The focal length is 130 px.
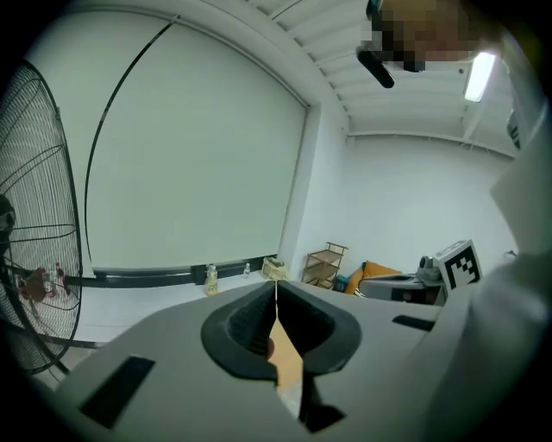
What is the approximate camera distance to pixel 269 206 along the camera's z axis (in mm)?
1318

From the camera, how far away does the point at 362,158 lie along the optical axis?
1.884 m

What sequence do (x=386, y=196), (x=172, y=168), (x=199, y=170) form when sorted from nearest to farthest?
1. (x=172, y=168)
2. (x=199, y=170)
3. (x=386, y=196)

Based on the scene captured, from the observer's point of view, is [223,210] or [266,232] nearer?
[223,210]

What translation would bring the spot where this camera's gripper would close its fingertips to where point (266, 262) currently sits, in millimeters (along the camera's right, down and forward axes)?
(-114, 411, 1334)

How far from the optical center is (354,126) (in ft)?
6.041

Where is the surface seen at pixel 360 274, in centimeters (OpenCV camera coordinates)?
(118.4, 75.9, 158.3)

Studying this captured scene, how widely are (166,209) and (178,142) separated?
1.422 feet

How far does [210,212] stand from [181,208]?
21.3cm

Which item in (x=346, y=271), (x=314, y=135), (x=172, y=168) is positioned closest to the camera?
(x=172, y=168)

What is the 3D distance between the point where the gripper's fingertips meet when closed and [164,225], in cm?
94.1

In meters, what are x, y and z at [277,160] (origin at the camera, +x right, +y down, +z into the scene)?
(0.011, -0.623, 1.255)

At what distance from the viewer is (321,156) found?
4.741 feet

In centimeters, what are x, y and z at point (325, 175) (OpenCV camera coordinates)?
(64.6, -59.8, 159.8)

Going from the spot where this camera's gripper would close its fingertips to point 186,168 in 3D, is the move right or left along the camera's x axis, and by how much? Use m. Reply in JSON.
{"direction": "left", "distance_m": 0.596}

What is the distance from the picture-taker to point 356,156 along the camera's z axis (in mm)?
1948

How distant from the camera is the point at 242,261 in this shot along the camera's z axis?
148.5 cm

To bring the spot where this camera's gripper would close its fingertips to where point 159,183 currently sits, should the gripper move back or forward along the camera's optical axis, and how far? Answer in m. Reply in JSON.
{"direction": "forward", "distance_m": 0.520}

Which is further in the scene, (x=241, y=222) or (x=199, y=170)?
(x=241, y=222)

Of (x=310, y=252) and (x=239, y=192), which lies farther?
(x=310, y=252)

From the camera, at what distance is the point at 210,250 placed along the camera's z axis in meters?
0.970

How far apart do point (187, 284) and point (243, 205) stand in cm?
85.3

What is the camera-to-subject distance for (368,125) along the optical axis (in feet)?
5.533

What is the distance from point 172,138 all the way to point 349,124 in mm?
2655

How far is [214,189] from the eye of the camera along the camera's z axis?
89.6cm

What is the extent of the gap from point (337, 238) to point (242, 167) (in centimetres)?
189.3

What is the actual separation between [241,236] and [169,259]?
23.85 inches
